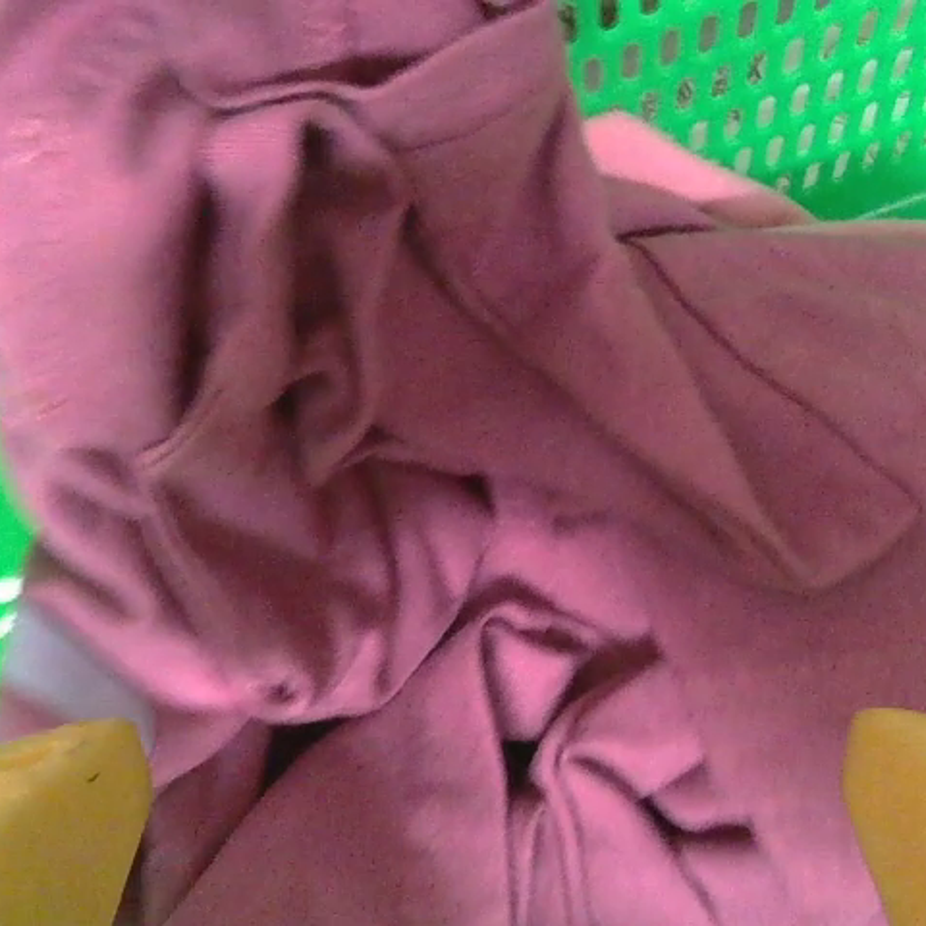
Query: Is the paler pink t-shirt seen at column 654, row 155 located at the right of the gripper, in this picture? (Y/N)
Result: Y
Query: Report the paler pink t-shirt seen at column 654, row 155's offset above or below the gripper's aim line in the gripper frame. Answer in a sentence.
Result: Aligning the fingers with the paler pink t-shirt seen at column 654, row 155, as seen in the wrist camera, takes a vertical move of 0.064 meters up.
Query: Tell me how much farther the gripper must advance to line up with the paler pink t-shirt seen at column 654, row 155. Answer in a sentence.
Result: To be level with the paler pink t-shirt seen at column 654, row 155, the gripper must still advance 0.083 meters.
